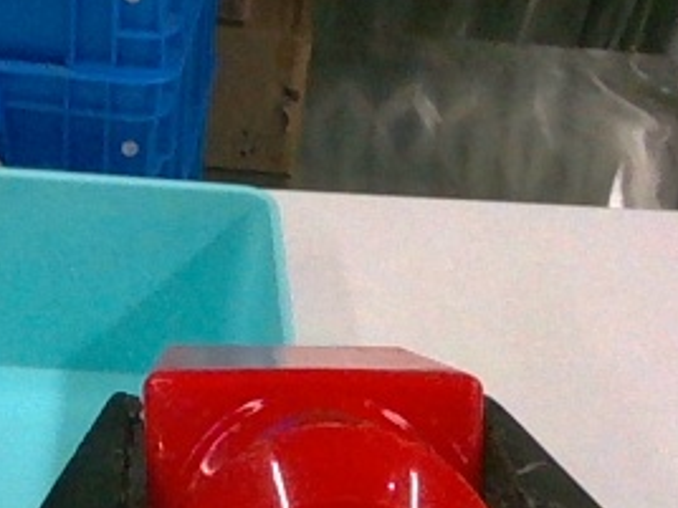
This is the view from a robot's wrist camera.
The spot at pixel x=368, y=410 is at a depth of 9.2 centimeters.
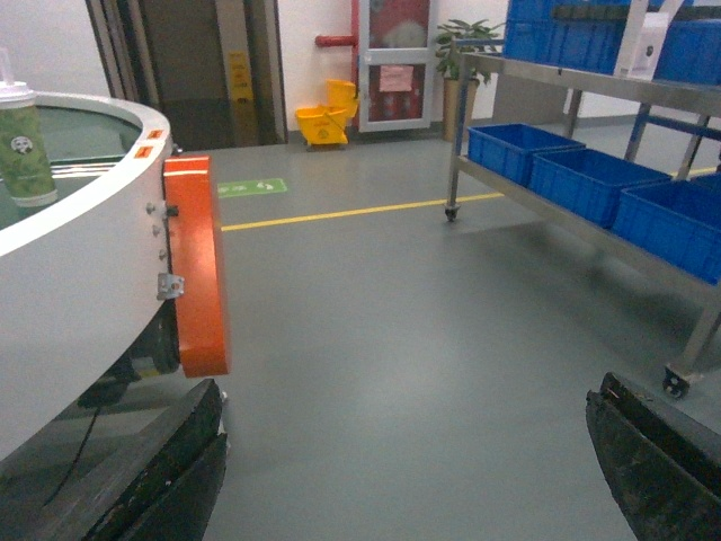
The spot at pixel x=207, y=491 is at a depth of 10.5 centimeters.
